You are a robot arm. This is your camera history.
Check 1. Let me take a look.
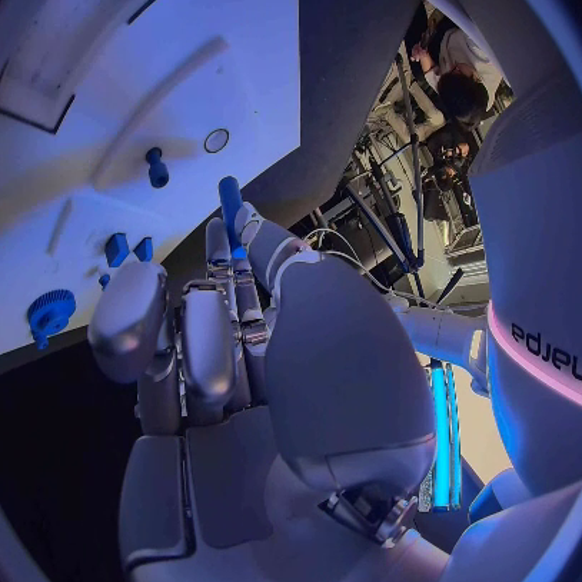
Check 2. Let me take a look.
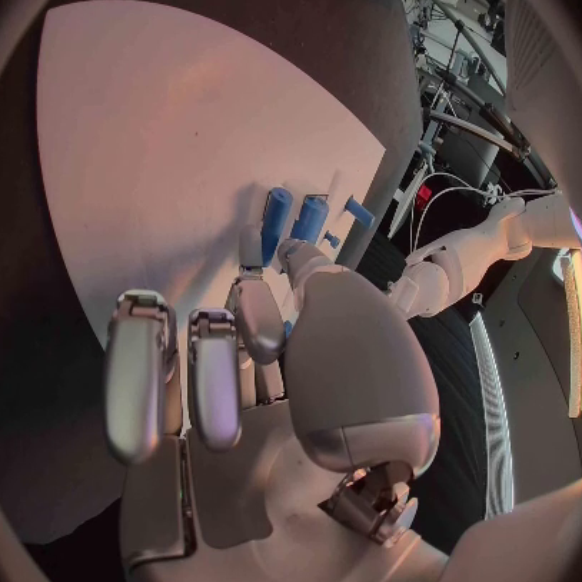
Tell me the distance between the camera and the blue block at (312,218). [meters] about 0.143 metres
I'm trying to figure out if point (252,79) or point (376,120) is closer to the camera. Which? point (252,79)
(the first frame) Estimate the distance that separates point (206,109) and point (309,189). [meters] about 0.339 metres
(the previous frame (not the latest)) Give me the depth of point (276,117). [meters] about 0.153 metres
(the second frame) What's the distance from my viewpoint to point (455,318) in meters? about 2.085 metres
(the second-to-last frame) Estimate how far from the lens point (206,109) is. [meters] about 0.100 metres
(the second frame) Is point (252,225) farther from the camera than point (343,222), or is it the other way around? point (343,222)
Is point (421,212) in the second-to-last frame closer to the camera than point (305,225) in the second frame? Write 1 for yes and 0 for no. 0
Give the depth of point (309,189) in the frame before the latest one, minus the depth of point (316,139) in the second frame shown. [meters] 0.274 metres
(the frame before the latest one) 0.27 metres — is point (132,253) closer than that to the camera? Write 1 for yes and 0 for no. 1
